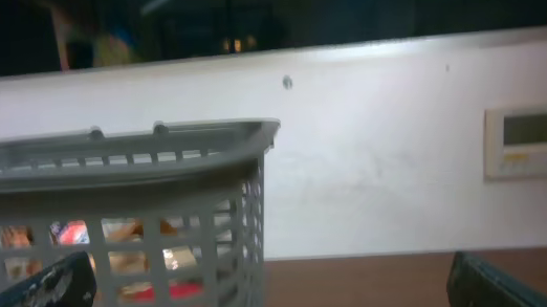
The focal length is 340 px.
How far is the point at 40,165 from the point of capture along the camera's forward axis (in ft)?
1.613

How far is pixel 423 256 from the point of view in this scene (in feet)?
2.024

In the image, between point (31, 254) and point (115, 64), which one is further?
point (115, 64)

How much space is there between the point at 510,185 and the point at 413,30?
328 millimetres

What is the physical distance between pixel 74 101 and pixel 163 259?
521 mm

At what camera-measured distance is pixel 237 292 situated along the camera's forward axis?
0.864 feet

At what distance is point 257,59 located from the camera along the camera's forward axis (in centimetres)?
58.8

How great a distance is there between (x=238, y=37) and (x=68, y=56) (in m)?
0.355

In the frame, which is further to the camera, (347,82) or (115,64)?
(115,64)

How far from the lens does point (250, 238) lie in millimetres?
282

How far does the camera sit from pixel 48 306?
0.066m

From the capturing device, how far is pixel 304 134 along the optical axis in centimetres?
60.6

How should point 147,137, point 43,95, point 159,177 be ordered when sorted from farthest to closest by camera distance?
1. point 43,95
2. point 147,137
3. point 159,177

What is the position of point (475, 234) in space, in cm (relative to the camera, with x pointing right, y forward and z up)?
(36.8, 61.9, -14.7)

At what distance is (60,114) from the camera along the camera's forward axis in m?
0.628

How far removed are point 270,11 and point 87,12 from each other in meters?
0.371

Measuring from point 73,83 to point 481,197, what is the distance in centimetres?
76.5

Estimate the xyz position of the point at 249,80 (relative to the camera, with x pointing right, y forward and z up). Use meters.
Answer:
(-0.041, 0.595, 0.129)

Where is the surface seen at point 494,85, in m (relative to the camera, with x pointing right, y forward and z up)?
(0.375, 0.569, 0.116)

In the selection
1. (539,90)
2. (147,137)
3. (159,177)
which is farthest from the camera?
(539,90)

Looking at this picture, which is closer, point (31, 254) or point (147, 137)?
point (31, 254)

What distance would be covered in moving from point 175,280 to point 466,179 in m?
0.547

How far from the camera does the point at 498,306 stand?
68 millimetres
